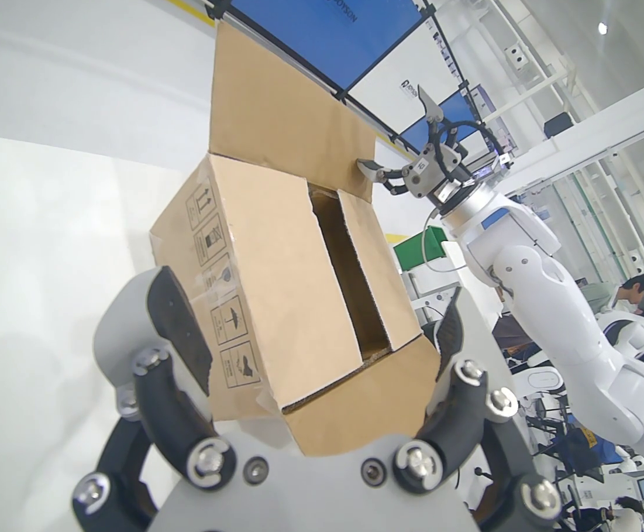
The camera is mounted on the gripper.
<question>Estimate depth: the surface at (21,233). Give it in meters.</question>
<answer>0.25</answer>
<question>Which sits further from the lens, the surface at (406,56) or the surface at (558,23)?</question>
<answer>surface at (558,23)</answer>
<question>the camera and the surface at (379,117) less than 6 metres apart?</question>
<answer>Yes.</answer>
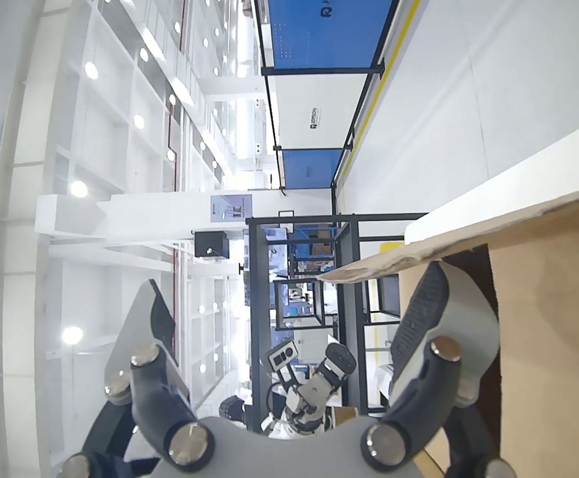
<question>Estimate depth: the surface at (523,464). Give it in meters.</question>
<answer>0.13</answer>
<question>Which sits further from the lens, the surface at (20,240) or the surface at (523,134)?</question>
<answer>surface at (20,240)</answer>
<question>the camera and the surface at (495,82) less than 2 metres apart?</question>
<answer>Yes.</answer>
